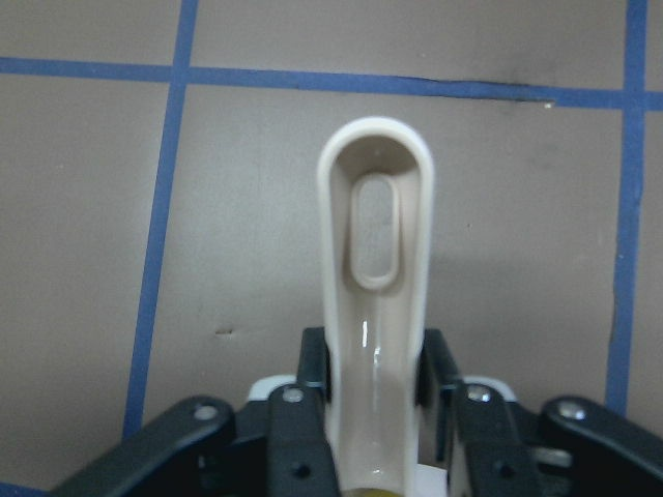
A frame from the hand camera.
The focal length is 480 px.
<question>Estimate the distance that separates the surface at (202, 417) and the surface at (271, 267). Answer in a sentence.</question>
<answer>From the surface at (202, 417) to the surface at (271, 267) it is 163 millimeters.</answer>
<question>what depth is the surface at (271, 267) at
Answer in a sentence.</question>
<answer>The surface at (271, 267) appears at a camera distance of 259 millimeters.</answer>
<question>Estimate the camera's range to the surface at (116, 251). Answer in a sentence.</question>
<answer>The surface at (116, 251) lies at roughly 273 millimeters from the camera.</answer>
